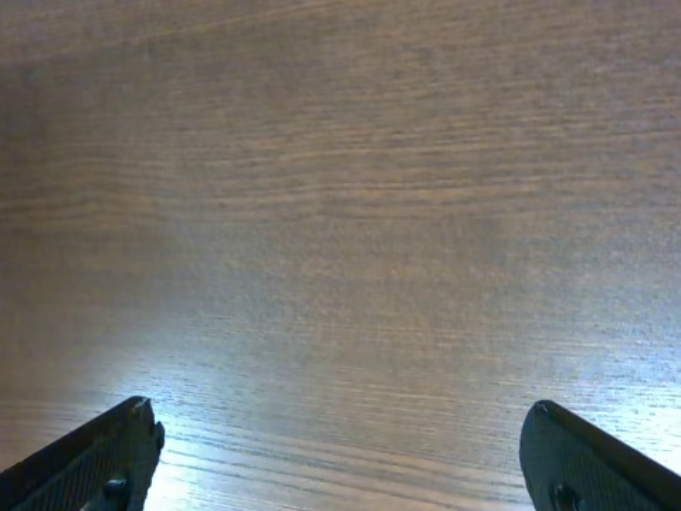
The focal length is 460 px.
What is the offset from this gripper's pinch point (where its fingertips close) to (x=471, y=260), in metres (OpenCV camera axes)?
(0.067, -0.032, 0.138)

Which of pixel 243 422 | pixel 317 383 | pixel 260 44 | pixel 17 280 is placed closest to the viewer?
pixel 260 44

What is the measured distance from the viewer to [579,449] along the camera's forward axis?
7.4 cm

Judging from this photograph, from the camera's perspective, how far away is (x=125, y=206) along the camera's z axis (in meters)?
0.287

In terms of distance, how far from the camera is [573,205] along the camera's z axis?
21.5 centimetres

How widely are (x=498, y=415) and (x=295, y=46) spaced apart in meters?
0.221

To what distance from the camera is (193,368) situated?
294 mm

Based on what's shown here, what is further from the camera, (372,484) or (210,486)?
(210,486)

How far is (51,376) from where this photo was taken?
332 mm

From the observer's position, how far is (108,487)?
0.252 ft

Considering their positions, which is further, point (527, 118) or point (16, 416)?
point (16, 416)

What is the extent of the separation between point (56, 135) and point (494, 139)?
0.267 metres

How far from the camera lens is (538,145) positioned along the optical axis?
21.5cm

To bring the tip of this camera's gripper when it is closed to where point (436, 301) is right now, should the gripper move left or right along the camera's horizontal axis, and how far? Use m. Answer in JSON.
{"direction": "right", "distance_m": 0.051}

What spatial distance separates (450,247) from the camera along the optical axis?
0.770ft

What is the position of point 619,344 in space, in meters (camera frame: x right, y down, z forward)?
(0.134, 0.043, 0.220)

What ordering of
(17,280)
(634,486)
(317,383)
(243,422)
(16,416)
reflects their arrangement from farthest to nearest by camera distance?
(16,416) > (17,280) > (243,422) > (317,383) > (634,486)

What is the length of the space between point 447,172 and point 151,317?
0.205m

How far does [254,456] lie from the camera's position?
0.293 metres

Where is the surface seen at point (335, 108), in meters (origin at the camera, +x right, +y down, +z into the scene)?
(-0.003, -0.076, 0.239)

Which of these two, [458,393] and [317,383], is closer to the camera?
[458,393]

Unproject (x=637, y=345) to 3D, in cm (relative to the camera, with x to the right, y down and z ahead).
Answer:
(14.2, 4.3, 21.8)

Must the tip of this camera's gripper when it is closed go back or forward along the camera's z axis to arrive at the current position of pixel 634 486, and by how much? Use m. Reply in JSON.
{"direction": "back", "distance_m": 0.034}

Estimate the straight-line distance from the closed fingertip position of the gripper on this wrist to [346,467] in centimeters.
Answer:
20.2

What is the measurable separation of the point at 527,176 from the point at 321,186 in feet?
0.339

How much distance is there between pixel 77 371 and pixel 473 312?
0.274 meters

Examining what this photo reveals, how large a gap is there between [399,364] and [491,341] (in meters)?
0.051
